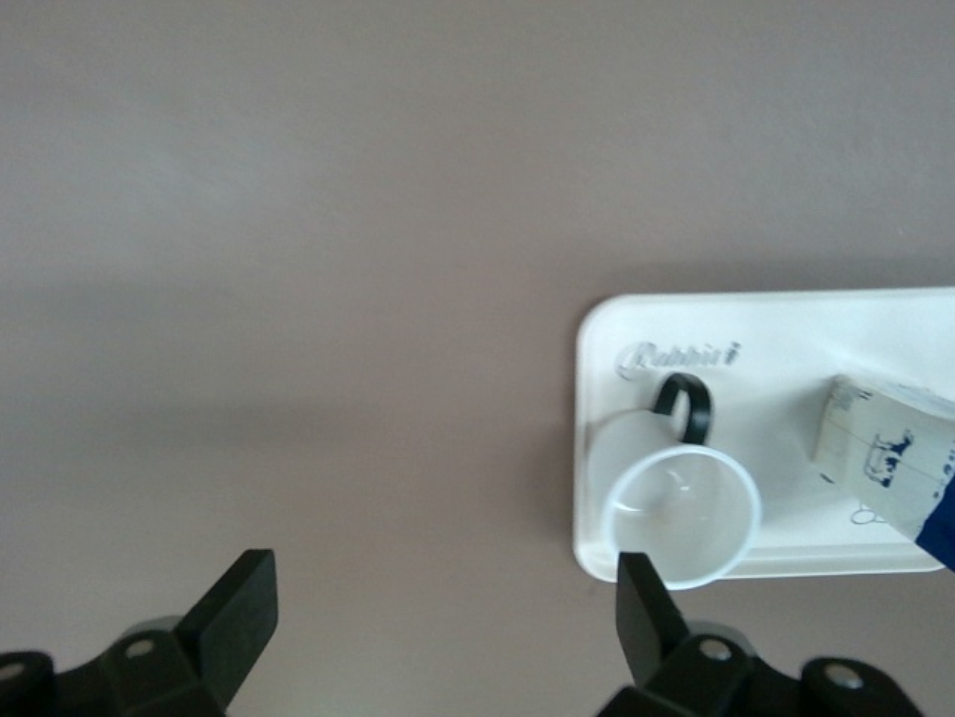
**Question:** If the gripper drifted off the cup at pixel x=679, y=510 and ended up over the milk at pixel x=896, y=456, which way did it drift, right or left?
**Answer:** right

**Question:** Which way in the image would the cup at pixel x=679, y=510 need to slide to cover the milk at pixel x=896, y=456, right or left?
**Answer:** right

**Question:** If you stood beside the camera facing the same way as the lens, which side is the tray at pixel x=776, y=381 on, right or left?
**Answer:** right

